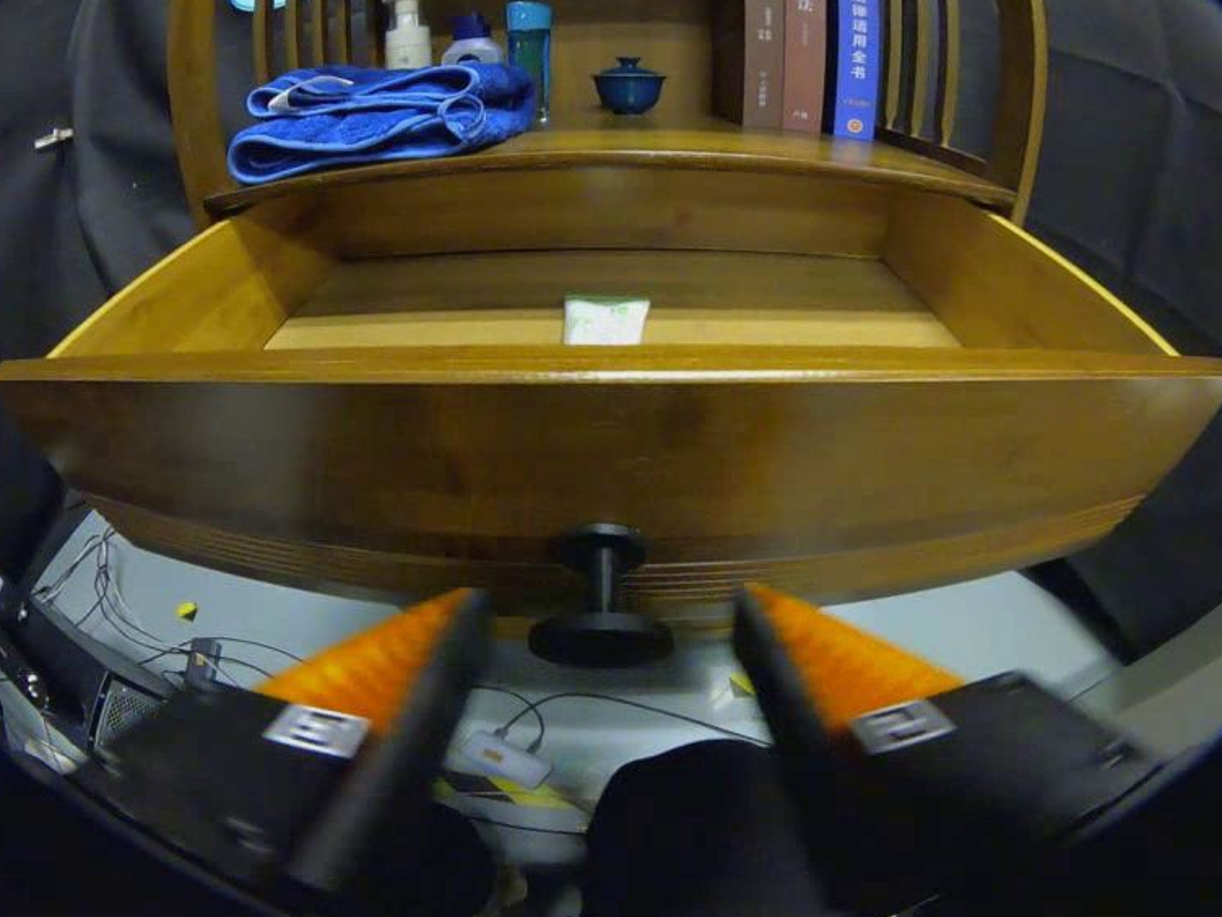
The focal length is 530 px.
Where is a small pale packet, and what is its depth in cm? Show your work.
Pixel: (605, 319)
Endpoints: (564, 321), (645, 321)
Apparent size = 645 − 564 = 81 px
Real size ≈ 4.9 cm
Distance = focal length × real size / apparent size = 530 × 4.9 / 81 = 32.1 cm
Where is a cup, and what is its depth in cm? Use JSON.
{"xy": [631, 86], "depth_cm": 40.4}
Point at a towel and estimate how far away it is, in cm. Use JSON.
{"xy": [374, 116], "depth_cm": 24.0}
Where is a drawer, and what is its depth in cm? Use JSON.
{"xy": [602, 433], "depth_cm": 12.0}
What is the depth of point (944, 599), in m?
0.803
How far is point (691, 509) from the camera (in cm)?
13.6
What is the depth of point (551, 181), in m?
0.367
